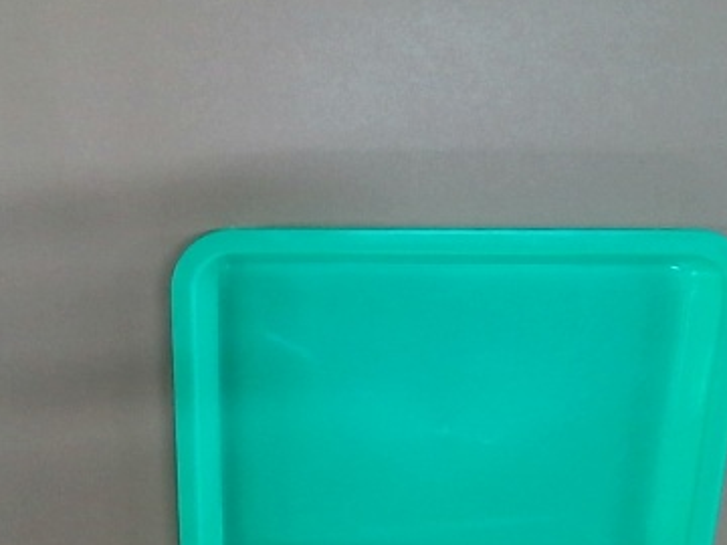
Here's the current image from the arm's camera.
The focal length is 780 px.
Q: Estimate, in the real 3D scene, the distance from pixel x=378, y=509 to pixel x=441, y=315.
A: Around 13.5 centimeters.
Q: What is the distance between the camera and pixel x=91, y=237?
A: Around 46.1 centimeters.
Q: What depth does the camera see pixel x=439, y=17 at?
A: Around 45.6 centimeters.
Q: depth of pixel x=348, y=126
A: Around 46.2 centimeters.
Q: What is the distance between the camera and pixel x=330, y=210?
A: Around 47.0 centimeters.
